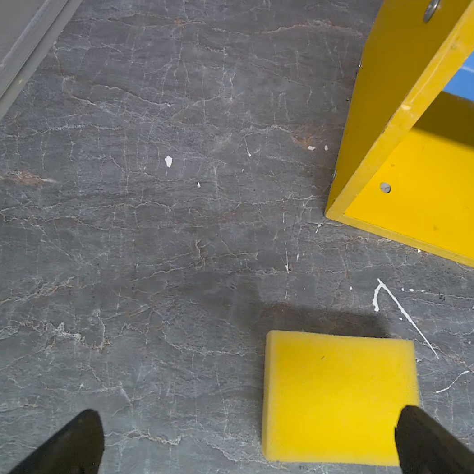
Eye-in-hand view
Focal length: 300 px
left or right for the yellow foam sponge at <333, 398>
right

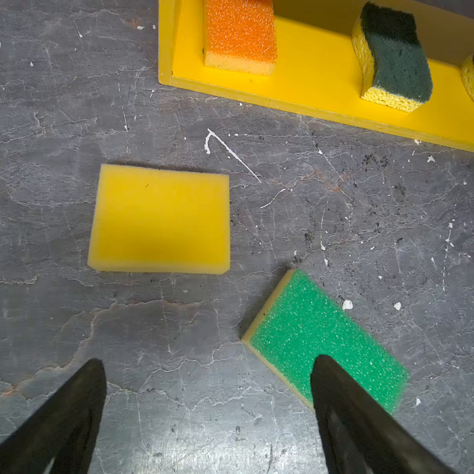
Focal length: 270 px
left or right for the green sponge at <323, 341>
right

